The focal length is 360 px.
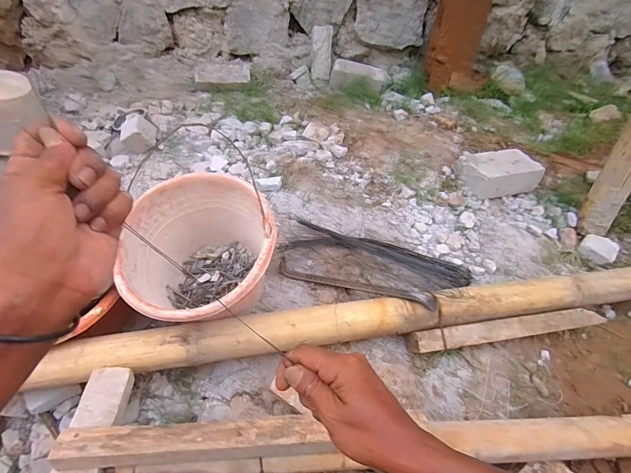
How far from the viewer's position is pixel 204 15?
1320 mm

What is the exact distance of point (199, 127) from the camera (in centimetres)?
116.8

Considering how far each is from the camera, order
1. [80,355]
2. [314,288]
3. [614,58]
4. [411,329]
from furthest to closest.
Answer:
1. [614,58]
2. [314,288]
3. [411,329]
4. [80,355]

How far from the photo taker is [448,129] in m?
1.232

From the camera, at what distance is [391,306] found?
647mm

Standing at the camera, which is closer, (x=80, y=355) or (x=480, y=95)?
(x=80, y=355)

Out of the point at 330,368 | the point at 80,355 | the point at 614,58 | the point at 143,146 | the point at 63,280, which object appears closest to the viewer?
the point at 63,280

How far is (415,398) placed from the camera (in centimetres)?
64.6

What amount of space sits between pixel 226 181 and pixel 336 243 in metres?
0.269

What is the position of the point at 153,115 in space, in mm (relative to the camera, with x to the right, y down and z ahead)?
(-549, -410, 1164)

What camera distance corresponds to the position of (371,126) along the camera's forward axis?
3.958 feet

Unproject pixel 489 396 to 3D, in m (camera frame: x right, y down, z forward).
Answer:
(0.312, 0.289, 0.669)

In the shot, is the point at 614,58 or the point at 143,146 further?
the point at 614,58

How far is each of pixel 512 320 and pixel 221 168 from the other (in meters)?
0.805

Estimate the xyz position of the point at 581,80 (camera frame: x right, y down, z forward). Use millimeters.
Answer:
(1171, -689, 1662)

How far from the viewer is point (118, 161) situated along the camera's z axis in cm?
103.4

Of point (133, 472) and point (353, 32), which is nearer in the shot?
point (133, 472)

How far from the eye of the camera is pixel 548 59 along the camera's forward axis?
1.695 meters

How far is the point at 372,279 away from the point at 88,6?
54.40 inches

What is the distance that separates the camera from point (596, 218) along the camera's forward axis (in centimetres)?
96.0

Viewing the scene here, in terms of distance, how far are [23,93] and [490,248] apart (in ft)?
4.403

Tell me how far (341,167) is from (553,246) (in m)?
0.568

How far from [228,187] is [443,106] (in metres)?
1.035
